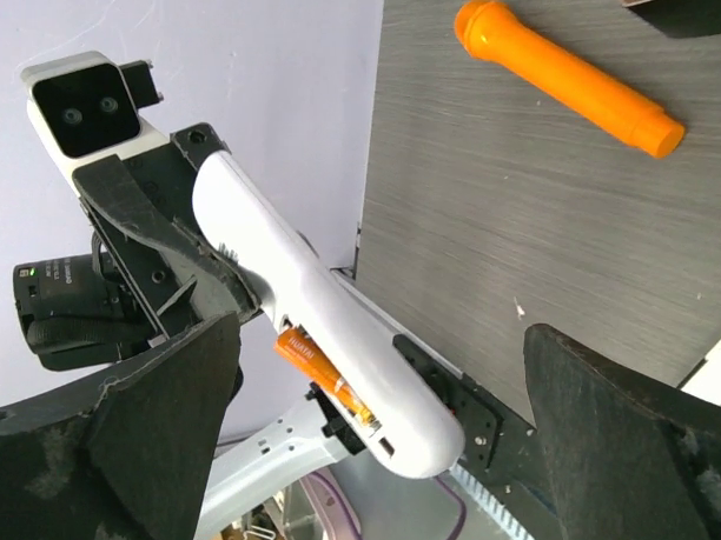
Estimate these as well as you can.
Q1. Looking at this photo, is pixel [690, 360] farther from the camera than pixel [476, 22]?
A1. No.

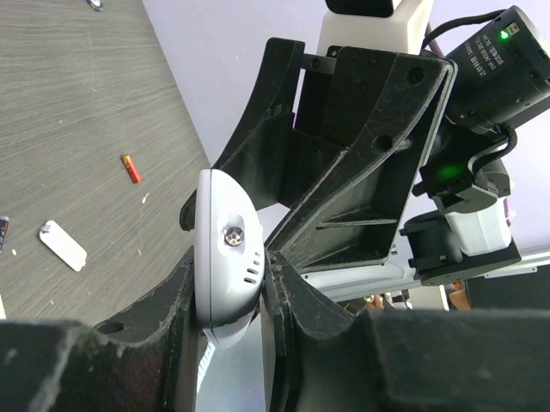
Q2. Looking at this photo, is pixel [241, 228] farther from the camera than pixel [221, 57]?
A2. No.

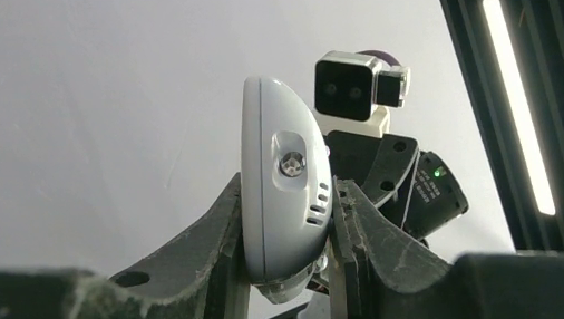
Q3. Looking at this photo, is pixel [49, 309] farther from the camera than pixel [326, 28]?
A3. No.

